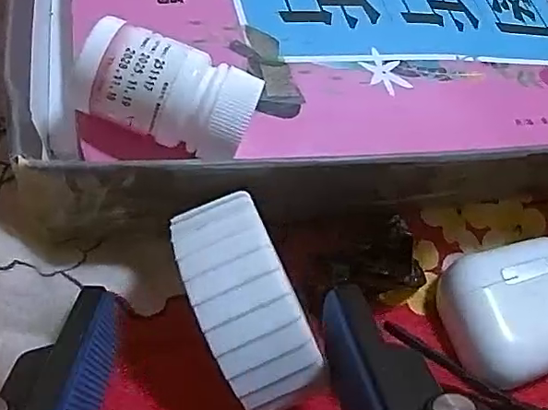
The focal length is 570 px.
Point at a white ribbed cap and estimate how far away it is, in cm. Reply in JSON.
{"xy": [245, 301], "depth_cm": 10.2}
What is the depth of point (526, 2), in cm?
23.7
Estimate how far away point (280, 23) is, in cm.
19.2
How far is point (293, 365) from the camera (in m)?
0.10
